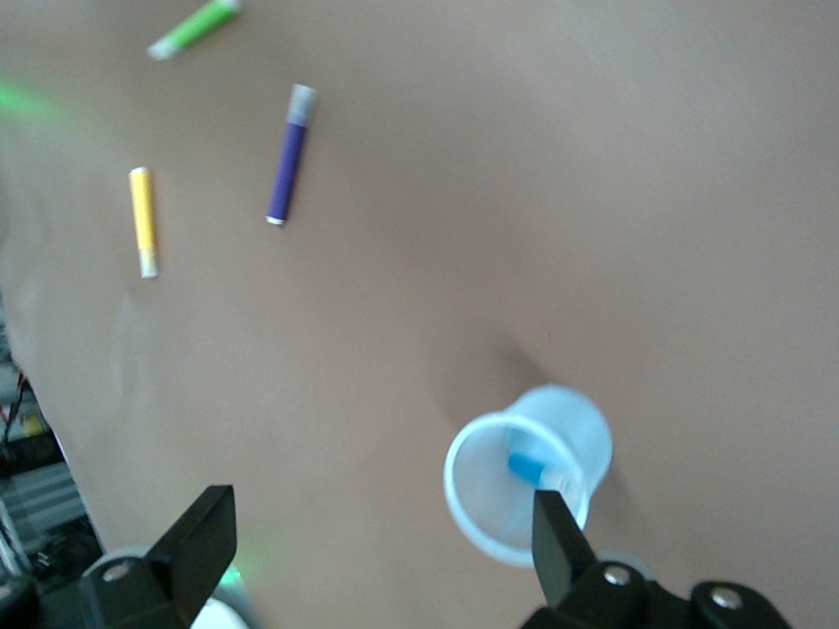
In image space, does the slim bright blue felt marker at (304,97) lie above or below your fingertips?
In the picture, the slim bright blue felt marker at (304,97) is above the fingertips.
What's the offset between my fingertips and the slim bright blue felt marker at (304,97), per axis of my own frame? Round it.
About 4 inches left, 9 inches up and 13 inches forward.
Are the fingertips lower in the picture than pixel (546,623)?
No.
